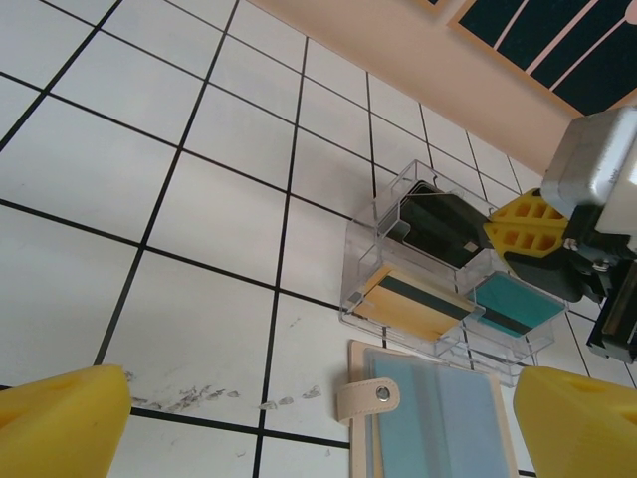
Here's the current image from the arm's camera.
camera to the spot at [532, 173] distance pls That's 70.0cm.
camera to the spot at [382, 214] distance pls That's 32.2cm.
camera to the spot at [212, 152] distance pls That's 33.6cm.
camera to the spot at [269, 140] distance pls That's 38.1cm.
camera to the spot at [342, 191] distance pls That's 39.7cm.
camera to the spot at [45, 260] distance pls That's 22.6cm.
